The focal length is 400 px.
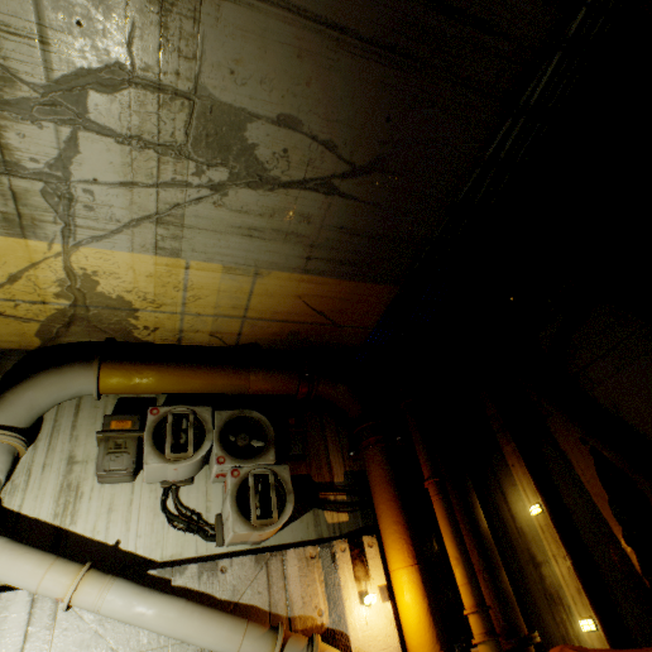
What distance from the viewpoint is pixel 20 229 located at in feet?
14.8

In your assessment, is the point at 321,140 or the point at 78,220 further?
the point at 78,220

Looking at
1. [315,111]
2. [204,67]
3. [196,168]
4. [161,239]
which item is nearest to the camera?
[204,67]

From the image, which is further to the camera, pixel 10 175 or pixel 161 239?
pixel 161 239

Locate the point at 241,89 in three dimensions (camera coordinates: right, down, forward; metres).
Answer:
(-0.76, -2.15, 3.77)

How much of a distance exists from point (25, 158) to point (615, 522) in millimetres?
7361

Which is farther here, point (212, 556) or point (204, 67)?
point (212, 556)

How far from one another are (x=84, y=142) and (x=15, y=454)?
354 centimetres

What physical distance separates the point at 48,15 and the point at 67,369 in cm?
381

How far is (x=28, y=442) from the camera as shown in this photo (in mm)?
4921

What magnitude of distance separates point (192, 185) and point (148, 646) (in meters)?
4.81

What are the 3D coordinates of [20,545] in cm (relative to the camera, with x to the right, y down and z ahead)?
(-307, 221, 418)

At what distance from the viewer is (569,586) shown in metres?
5.03

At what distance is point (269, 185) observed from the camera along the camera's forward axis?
4.56 meters

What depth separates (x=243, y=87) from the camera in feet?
12.3

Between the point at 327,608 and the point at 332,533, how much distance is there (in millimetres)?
982

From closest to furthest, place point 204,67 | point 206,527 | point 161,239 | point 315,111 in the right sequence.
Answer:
point 204,67
point 315,111
point 161,239
point 206,527

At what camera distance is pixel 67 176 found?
415cm

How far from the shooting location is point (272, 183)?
4.56 metres

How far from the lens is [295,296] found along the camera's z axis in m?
6.05

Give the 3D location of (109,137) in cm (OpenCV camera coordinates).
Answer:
(-201, -176, 392)

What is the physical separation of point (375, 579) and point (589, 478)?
3000 millimetres

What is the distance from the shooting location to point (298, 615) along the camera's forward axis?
4712mm
